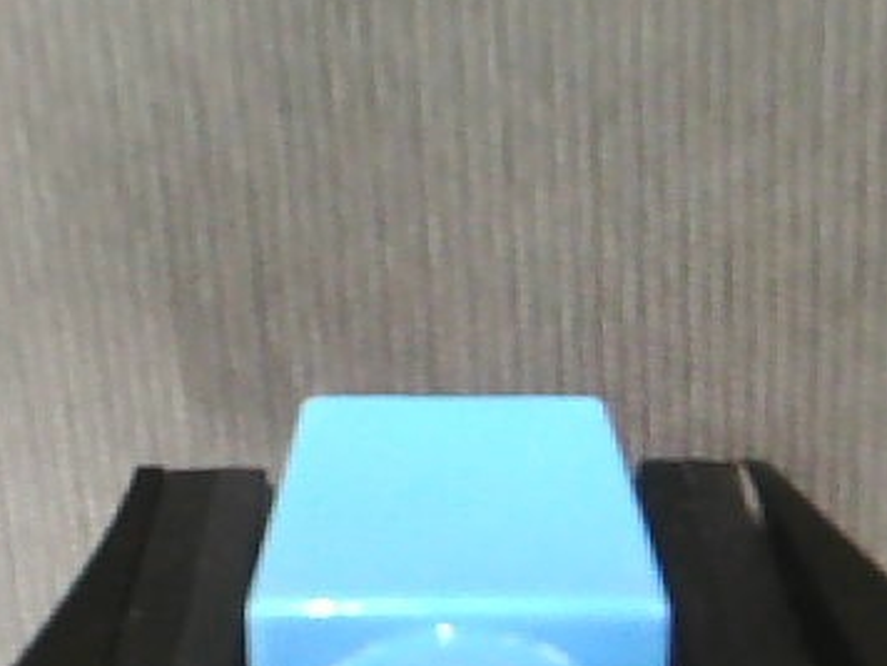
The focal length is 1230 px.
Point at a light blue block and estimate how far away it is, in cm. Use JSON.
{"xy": [454, 540], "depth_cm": 9.1}
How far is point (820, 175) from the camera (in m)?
0.131
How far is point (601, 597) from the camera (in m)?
0.084
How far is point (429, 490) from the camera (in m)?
0.097
